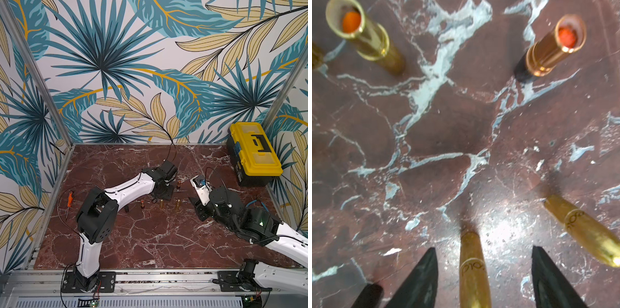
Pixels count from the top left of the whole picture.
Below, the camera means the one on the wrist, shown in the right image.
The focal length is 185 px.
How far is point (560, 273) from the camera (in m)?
0.07
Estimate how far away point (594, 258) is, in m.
0.18
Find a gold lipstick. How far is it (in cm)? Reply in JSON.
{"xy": [475, 274], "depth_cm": 11.7}
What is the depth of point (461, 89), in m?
0.15
